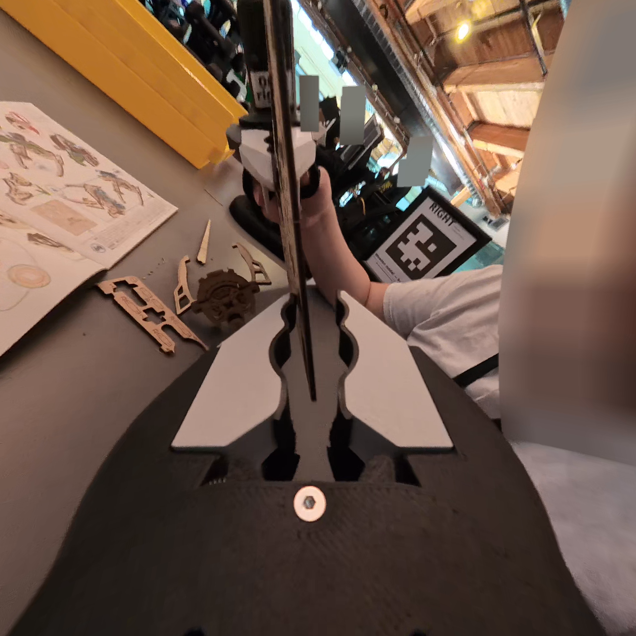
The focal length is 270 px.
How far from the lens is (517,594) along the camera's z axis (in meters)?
0.040

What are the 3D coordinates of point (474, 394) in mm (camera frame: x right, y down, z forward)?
(191, 92, 324)

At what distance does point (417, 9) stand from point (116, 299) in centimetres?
608.1

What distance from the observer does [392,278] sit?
2.784 feet

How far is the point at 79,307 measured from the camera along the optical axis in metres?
0.162

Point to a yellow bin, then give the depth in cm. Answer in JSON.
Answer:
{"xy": [137, 76], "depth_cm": 36.2}

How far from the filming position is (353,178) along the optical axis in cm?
190.8

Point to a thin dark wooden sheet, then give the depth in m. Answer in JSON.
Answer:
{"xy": [291, 206], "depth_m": 0.104}

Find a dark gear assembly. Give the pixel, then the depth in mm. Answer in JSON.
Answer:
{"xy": [223, 299], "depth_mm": 208}

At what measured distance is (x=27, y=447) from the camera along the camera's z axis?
110 millimetres

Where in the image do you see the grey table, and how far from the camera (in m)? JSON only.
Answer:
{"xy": [51, 396], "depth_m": 0.126}

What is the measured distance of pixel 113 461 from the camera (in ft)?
0.201

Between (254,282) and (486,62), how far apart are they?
6203 millimetres

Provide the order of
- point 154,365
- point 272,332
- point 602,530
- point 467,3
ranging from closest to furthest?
1. point 272,332
2. point 154,365
3. point 602,530
4. point 467,3

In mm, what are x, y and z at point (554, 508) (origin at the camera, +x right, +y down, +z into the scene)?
(216, 174, 244)

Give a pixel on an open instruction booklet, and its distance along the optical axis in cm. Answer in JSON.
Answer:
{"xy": [69, 192], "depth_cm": 21.1}

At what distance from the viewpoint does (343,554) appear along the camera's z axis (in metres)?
0.044

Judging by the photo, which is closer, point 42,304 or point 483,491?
point 483,491

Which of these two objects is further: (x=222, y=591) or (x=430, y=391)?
(x=430, y=391)

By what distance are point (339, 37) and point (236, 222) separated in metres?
6.787

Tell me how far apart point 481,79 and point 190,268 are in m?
5.845

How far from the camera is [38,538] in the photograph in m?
0.098
